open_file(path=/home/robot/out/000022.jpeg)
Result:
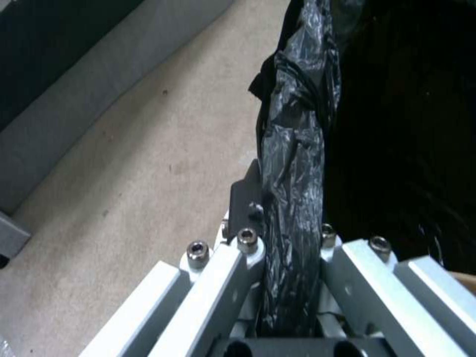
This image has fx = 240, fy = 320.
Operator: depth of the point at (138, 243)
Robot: 488 millimetres
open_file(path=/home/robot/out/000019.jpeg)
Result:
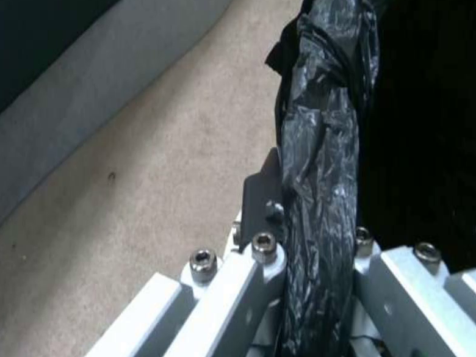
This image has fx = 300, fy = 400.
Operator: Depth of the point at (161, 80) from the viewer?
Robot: 750 millimetres
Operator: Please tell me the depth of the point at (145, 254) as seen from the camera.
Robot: 506 millimetres
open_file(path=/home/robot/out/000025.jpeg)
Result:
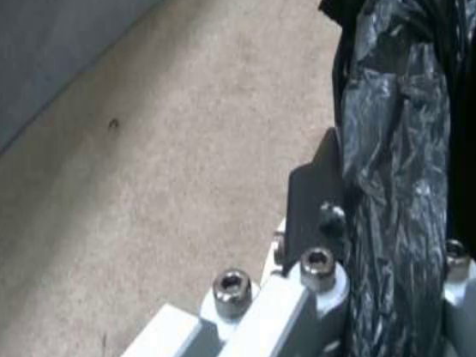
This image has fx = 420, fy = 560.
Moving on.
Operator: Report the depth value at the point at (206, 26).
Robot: 676 millimetres
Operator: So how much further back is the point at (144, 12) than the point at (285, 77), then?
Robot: 177 millimetres
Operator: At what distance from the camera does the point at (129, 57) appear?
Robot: 705 millimetres
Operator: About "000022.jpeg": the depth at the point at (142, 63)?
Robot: 810 millimetres
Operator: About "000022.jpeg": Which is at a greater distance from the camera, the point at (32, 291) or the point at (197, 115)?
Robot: the point at (197, 115)
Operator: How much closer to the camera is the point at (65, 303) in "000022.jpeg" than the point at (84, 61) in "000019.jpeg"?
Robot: 170 millimetres
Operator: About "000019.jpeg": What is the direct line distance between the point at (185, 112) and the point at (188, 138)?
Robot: 67 millimetres
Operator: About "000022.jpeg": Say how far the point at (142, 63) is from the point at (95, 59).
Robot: 160 millimetres
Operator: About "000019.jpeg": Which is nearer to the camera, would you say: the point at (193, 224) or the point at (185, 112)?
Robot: the point at (193, 224)
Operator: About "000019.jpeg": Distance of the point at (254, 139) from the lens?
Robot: 583 millimetres
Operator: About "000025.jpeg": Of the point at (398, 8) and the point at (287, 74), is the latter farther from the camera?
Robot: yes
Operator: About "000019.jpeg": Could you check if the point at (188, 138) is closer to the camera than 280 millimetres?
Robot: no
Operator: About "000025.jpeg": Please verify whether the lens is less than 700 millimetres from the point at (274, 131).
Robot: yes
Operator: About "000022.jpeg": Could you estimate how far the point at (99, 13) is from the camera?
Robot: 599 millimetres
